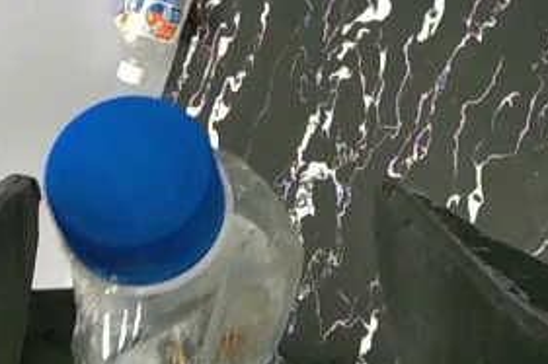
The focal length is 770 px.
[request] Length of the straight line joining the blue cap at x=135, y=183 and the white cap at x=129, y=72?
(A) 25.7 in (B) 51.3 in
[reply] (A) 25.7 in
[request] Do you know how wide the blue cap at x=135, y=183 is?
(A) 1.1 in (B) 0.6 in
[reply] (A) 1.1 in
